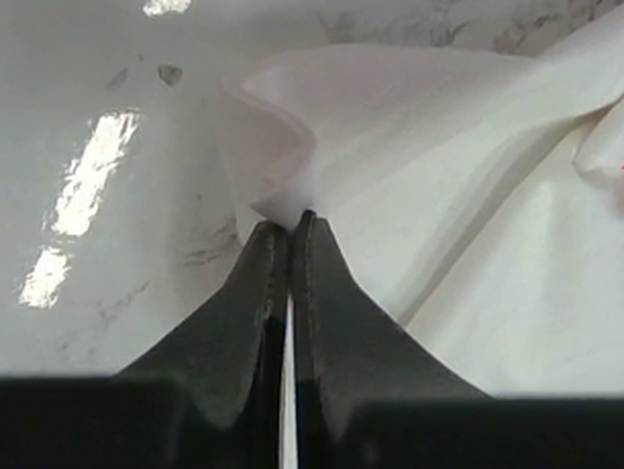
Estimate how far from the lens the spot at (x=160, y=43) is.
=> 0.169 meters
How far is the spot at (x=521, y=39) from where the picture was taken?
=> 0.206 meters
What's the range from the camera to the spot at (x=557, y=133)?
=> 0.213 meters
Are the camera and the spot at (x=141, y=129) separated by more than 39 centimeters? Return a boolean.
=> false
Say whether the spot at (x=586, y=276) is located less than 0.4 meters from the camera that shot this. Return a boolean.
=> true
